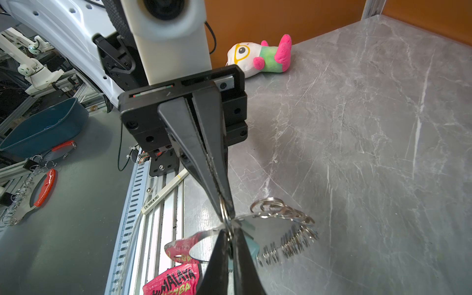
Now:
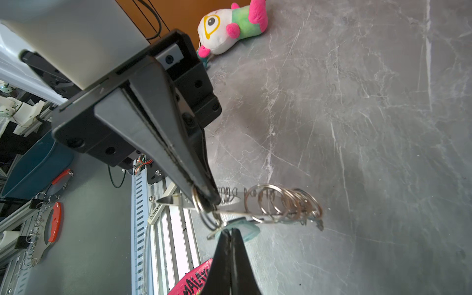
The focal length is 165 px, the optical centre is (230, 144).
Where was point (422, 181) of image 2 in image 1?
[396, 237]
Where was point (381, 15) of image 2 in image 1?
[385, 88]
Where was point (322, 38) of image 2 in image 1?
[333, 92]
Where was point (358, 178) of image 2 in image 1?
[342, 220]
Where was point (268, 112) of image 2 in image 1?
[274, 141]
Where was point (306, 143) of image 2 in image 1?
[303, 178]
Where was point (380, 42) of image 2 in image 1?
[381, 110]
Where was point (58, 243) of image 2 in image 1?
[43, 209]
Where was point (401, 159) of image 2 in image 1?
[382, 213]
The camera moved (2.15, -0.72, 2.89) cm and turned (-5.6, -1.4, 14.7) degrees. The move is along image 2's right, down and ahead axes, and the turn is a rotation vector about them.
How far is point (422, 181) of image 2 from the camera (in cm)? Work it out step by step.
Match in image 1: (396, 237)
Lens distortion: small, but non-square pixels can throw off triangulation
Depth ≈ 19.2 cm
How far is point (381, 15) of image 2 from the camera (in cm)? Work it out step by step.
Match in image 1: (385, 88)
Lens distortion: small, but non-square pixels can throw off triangulation
Depth ≈ 31.3 cm
